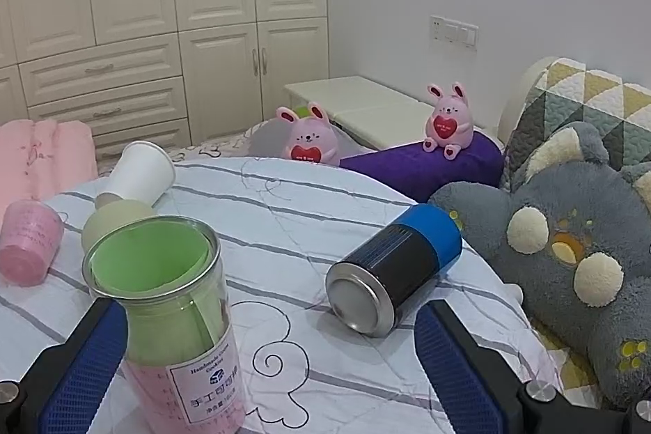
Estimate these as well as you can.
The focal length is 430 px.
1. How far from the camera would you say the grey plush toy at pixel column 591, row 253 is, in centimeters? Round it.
58 centimeters
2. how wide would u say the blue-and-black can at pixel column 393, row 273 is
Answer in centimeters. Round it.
5 centimeters
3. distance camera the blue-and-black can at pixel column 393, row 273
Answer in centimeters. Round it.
29 centimeters
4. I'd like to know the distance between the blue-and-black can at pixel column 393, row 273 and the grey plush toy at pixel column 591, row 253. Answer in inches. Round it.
22 inches
